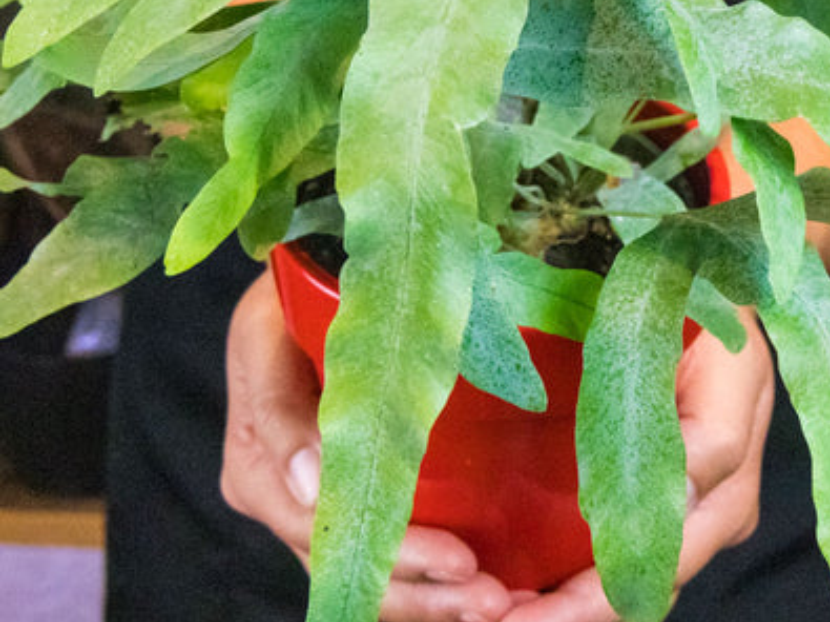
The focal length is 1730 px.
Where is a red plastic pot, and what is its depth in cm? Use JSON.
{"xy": [490, 440], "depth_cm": 57.1}
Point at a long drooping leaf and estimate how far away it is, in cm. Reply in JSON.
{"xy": [406, 238], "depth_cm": 41.5}
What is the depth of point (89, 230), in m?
0.493
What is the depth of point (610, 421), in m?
0.459
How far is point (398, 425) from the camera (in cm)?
41.7
